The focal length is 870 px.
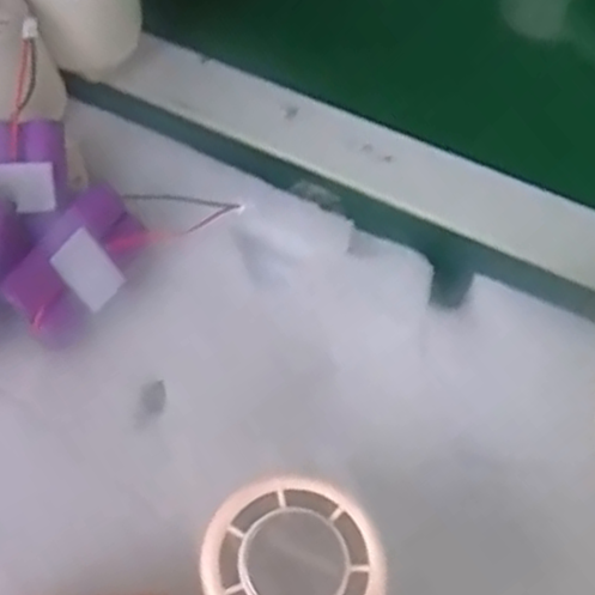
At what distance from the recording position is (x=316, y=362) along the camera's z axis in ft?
1.18

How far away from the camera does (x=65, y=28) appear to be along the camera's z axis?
399mm

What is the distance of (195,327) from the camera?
36.0cm

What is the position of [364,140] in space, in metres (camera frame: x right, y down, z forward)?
(0.031, -0.075, 0.423)

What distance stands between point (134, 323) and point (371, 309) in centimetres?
10.0

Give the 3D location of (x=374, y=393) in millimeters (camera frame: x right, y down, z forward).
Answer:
(31, 40, 356)

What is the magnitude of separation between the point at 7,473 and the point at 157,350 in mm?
77

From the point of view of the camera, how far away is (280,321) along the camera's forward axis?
363mm

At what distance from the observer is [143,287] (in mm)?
361

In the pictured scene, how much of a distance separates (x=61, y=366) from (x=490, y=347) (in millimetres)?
176

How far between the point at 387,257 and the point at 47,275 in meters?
0.14

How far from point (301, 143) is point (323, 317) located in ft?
0.34

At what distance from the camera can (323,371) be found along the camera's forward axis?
357 mm

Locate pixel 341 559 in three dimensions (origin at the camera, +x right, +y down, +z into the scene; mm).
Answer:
(13, 78, 258)

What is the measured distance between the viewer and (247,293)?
36.7 cm

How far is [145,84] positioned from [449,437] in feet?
0.76

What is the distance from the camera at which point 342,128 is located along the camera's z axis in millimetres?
426

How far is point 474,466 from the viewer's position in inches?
13.75
